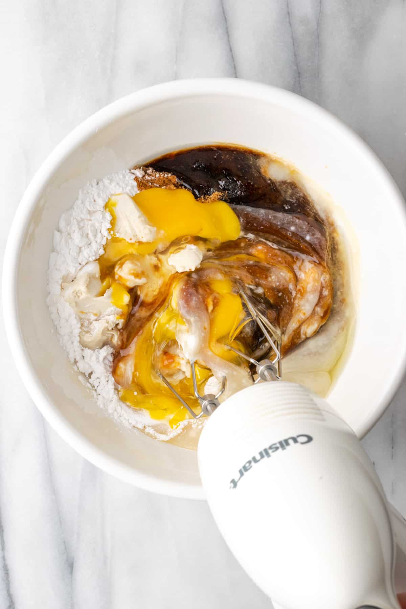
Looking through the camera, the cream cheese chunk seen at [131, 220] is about 54 centimetres away.
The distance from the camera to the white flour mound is 53 centimetres.
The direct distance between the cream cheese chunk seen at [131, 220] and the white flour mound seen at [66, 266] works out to 6 centimetres.
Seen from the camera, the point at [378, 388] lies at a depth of 51 centimetres.
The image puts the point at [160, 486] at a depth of 50 centimetres.
